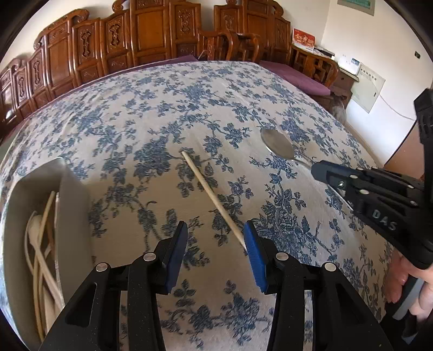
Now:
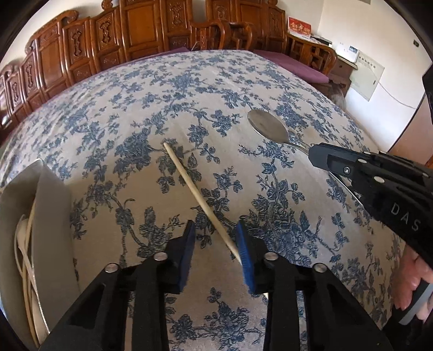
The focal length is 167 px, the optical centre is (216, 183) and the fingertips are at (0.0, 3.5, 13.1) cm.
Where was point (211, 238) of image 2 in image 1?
[227, 238]
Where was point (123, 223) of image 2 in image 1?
[145, 223]
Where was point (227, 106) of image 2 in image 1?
[238, 119]
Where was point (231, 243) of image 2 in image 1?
[244, 242]
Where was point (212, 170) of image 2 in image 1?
[226, 178]
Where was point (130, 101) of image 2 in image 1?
[145, 108]
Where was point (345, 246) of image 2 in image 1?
[341, 247]
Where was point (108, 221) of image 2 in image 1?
[130, 221]
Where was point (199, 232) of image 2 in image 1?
[216, 232]
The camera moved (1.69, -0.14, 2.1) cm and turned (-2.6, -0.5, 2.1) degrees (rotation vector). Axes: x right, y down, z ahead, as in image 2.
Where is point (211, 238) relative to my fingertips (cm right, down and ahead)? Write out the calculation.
In image 1: (227, 238)
Lens distortion: small
Without the rotation = (227, 238) rotated by (2.6, 0.5, -2.1) degrees = (230, 229)
Disparity in x = 230 − 211 = 19 px
Pixels from centre = 230 − 216 = 14 px
Depth = (focal length × move right − pixels from centre × move ahead) ÷ disparity = (167 × 1.69 − 14 × 2.1) ÷ 19 = (282.23 − 29.4) ÷ 19 = 252.83 ÷ 19 = 13.3 cm
Right of the camera ≈ -0.4 cm
Down from the camera ≈ 4.6 cm
Offset = (right, down, depth) − fingertips = (-0.4, 4.6, 13.3) − (0.0, 3.5, 13.1) = (-0.4, 1.1, 0.2) cm
If I closed now, would that point be between the fingertips? maybe
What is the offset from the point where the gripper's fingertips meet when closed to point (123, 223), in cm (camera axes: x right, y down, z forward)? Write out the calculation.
In image 1: (145, 223)
Lens distortion: too large to triangulate
Depth ≈ 12.7 cm
Right of the camera ≈ -8.2 cm
Down from the camera ≈ 3.5 cm
Offset = (right, down, depth) − fingertips = (-8.2, 3.5, 12.7) − (0.0, 3.5, 13.1) = (-8.2, 0.0, -0.4) cm
If I closed now, would that point be between the fingertips? no
